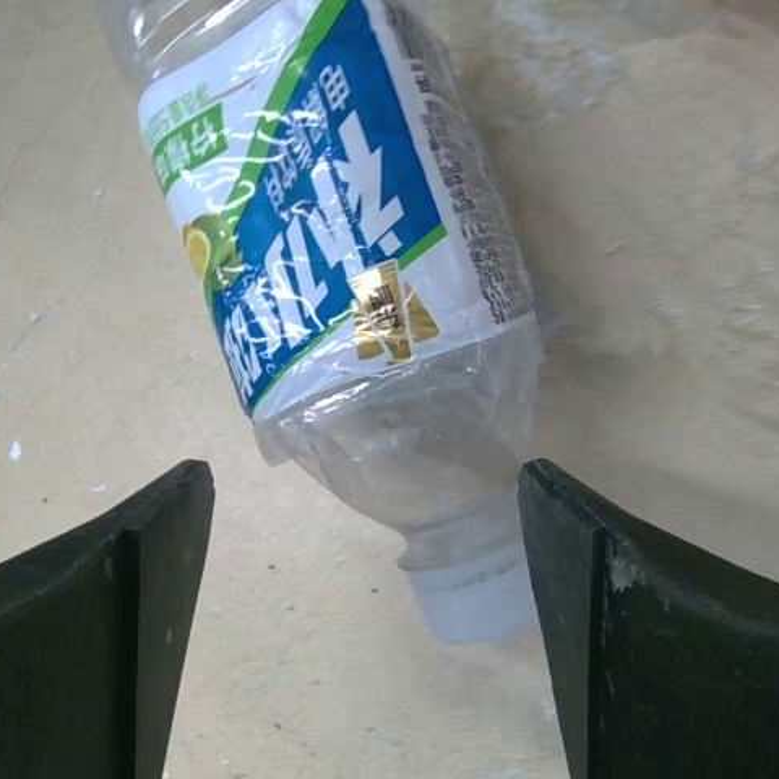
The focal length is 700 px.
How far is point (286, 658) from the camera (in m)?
0.21
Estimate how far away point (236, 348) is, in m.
0.14
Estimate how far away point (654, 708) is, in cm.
7.9
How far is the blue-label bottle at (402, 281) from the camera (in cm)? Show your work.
Real size ≈ 6.2 cm
Edge pixels: (221, 349), (515, 240)
Size in the image = sqrt((515 - 221)^2 + (349 - 240)^2) = 314 px
Depth = focal length * real size / size in the image = 700 * 6.2 / 314 = 13.8 cm
